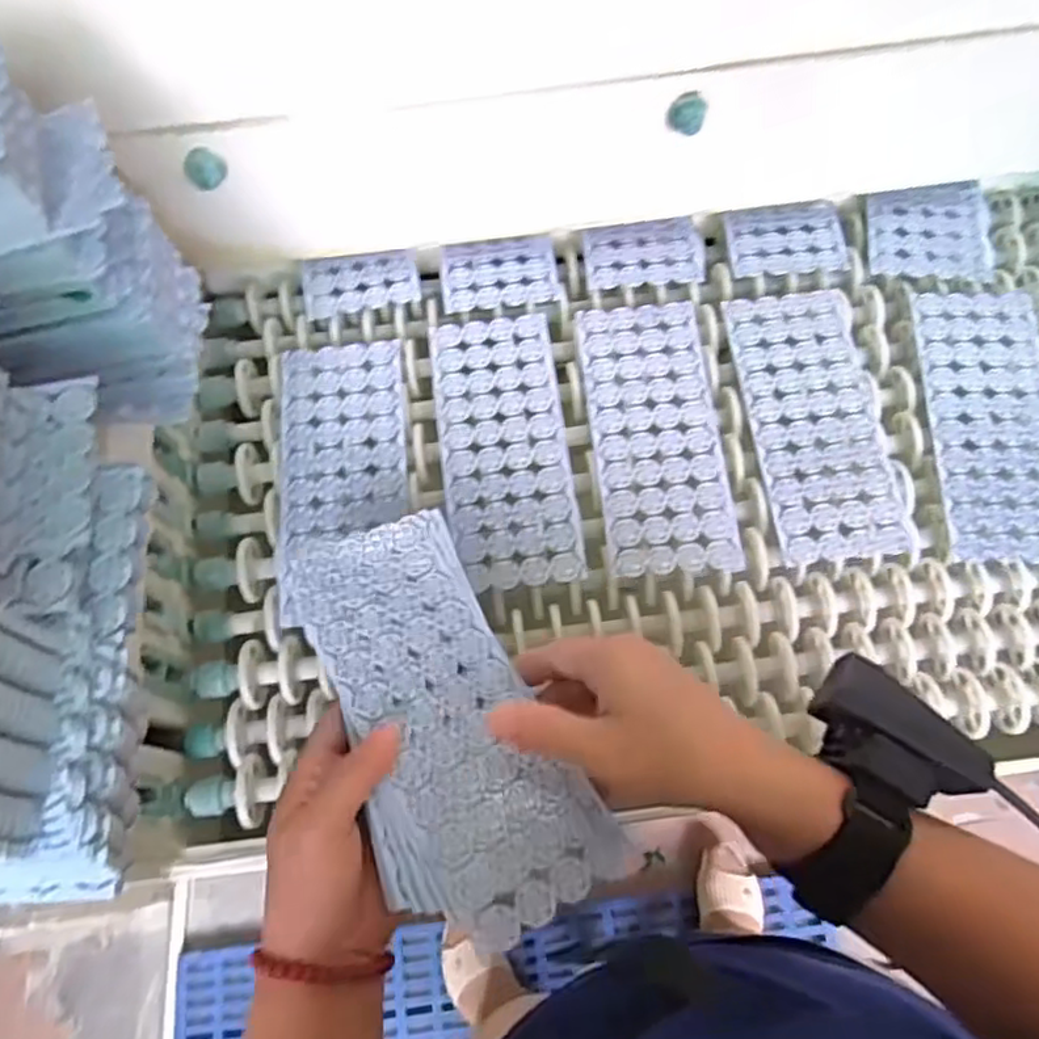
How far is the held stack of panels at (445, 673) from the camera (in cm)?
40.7
